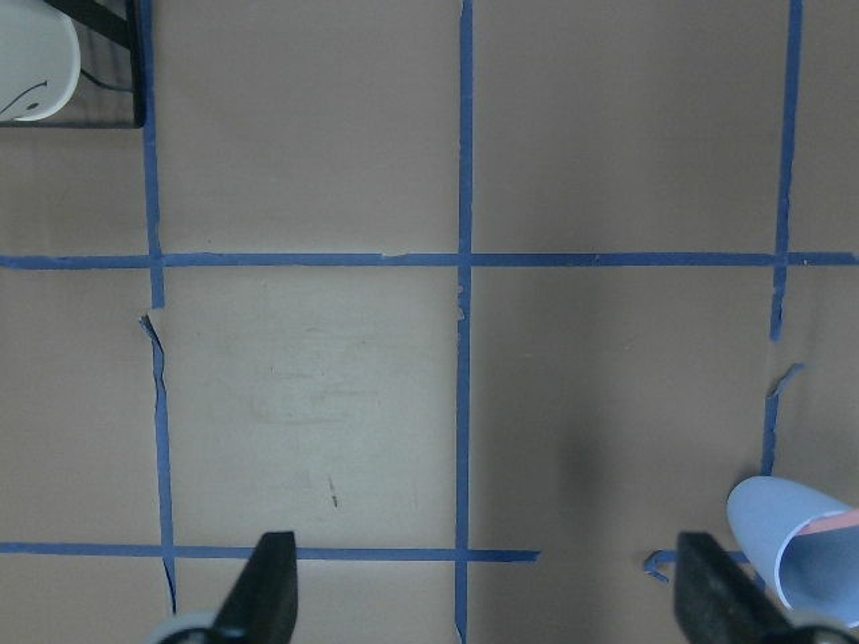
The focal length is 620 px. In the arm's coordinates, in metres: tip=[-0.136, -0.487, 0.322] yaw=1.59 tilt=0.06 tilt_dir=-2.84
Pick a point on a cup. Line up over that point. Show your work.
Cup: pixel (791, 535)
Where the gripper would land: (459, 373)
Offset right in the picture ≈ 0.203 m
Offset up in the picture ≈ -0.092 m
Picture right, in the arm's axes = (cos(yaw), sin(yaw)) = (cos(1.59), sin(1.59)) = (-0.019, 1.000)
Picture up, in the arm's axes = (-sin(yaw), cos(yaw)) = (-1.000, -0.019)
Move = offset right · picture right + offset up · picture up = 0.203 · (-0.019, 1.000) + (-0.092) · (-1.000, -0.019) = (0.088, 0.205) m
Target = tip + move = (-0.136, -0.487) + (0.088, 0.205) = (-0.048, -0.282) m
Distance to move = √(0.088² + 0.205²) = 0.223 m
Lined up before the move (within 0.02 m)? 0.223 ≥ 0.02, so no
